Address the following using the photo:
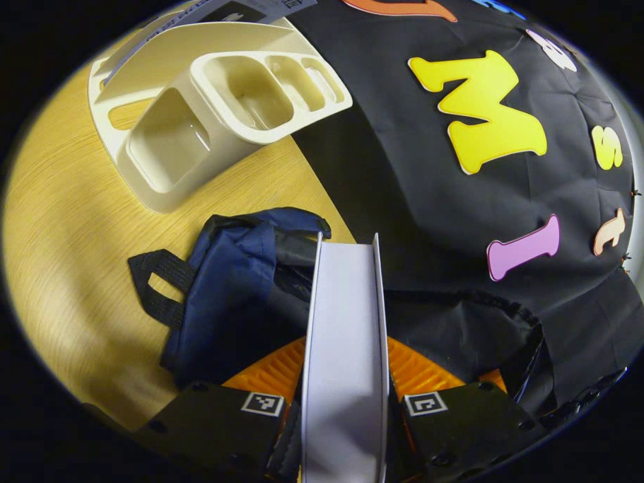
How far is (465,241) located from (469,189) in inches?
6.25

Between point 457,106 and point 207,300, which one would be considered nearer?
point 207,300

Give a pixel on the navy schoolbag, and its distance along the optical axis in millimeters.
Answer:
[229, 292], 194 millimeters

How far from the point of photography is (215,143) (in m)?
0.116

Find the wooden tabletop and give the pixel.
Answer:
(66, 221)

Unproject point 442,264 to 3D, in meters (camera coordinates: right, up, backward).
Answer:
(0.337, -0.072, -0.562)

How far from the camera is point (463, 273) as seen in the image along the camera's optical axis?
54.5 cm

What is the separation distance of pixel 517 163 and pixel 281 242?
607mm

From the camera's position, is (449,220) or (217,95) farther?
(449,220)

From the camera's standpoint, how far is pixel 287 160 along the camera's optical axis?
1.418 feet

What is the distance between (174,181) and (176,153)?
38 mm

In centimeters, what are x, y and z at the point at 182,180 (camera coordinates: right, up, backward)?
(-10.9, 5.3, -14.3)

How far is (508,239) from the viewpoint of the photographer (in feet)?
1.479

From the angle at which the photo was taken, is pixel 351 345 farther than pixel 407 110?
No

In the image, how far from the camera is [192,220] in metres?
0.207

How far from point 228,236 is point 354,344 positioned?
16.3 centimetres

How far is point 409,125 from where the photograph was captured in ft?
1.356

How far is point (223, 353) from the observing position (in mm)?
164

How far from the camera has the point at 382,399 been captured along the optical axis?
0.073 meters
